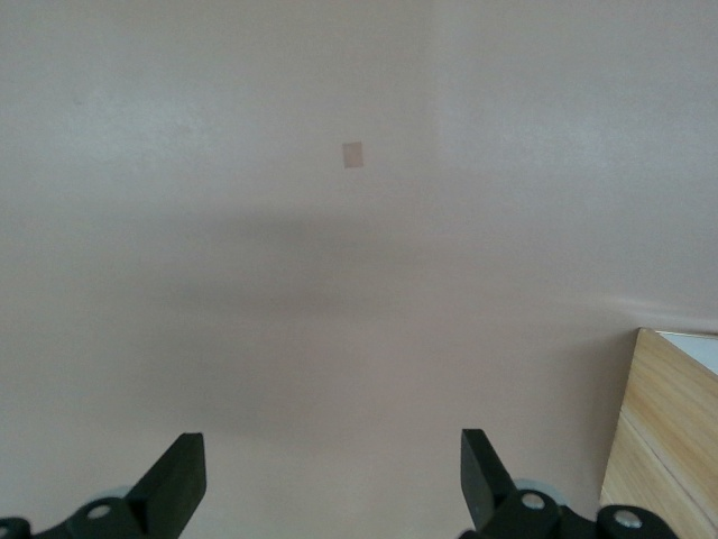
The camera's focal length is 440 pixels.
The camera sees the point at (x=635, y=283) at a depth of 51.8 cm.
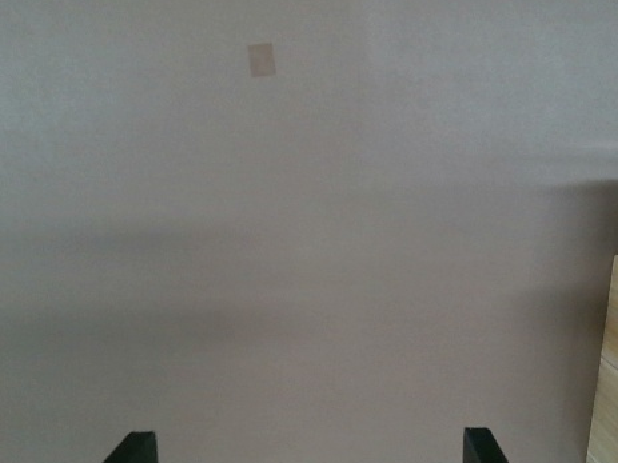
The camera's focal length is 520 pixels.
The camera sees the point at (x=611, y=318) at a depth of 52.2 cm.
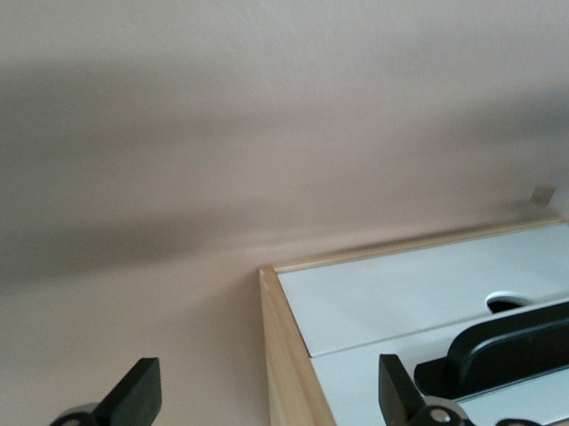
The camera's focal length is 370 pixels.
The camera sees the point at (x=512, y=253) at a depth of 34.2 cm.
